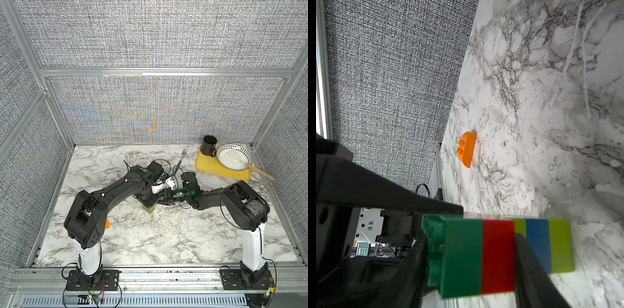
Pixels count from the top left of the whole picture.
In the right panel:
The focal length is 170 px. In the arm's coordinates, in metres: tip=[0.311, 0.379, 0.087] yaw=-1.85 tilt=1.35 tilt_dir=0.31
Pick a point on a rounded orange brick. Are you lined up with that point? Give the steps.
Rounded orange brick: pixel (466, 150)
Spot straight below the gripper: (544, 247)
Offset right in the image ≈ -0.161 m
Offset up in the image ≈ 0.146 m
Image right, in the arm's axes = (cos(yaw), sin(yaw)) = (cos(-1.85), sin(-1.85)) = (-0.276, -0.961)
Image up, in the arm's axes = (-sin(yaw), cos(yaw)) = (0.961, -0.276)
Move = offset right × image right + offset up × image up = -0.161 × (-0.276, -0.961) + 0.146 × (0.961, -0.276) = (0.185, 0.114) m
Goal = tip + move = (0.311, 0.379) + (0.185, 0.114) = (0.496, 0.493) m
Length of the move = √(0.185² + 0.114²) = 0.217 m
Lined up (within 0.02 m)? 0.217 ≥ 0.02, so no
